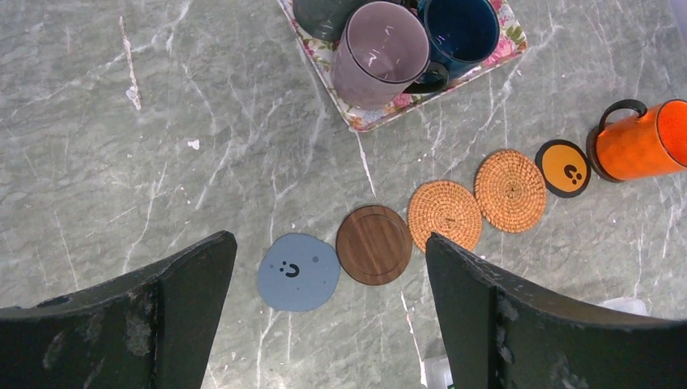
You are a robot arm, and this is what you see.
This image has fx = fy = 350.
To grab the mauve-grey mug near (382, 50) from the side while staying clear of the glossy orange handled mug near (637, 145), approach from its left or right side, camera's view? left
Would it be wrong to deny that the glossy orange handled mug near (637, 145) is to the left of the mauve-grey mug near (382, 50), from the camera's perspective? no
